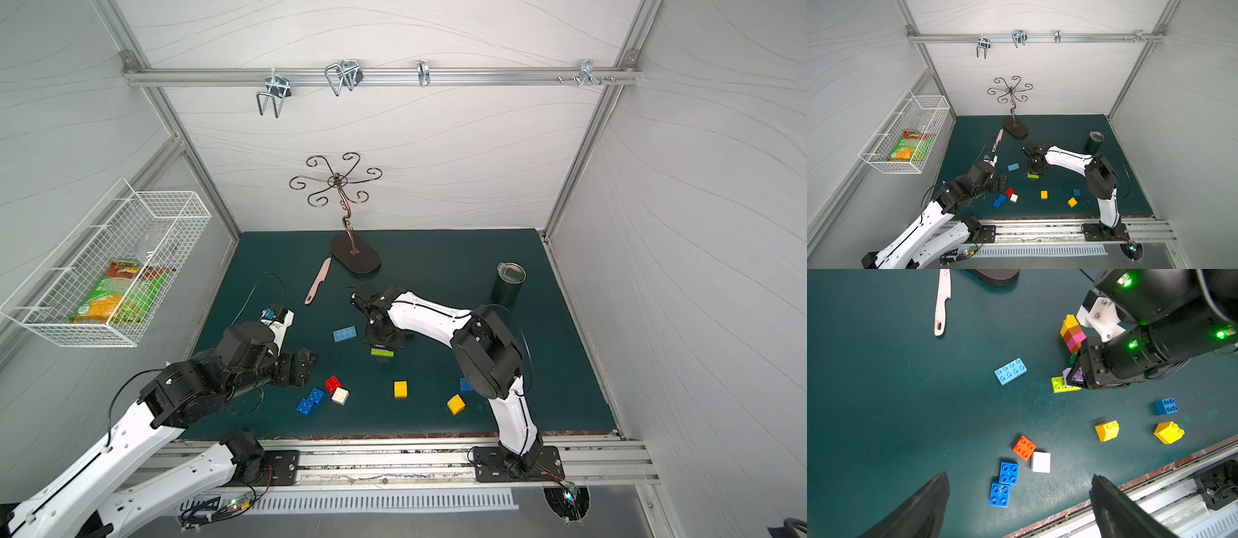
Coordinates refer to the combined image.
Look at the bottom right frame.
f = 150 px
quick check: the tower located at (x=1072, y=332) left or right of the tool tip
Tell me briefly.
I'm going with right.

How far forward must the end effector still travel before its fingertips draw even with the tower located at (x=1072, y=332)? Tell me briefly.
Around 30 cm to go.

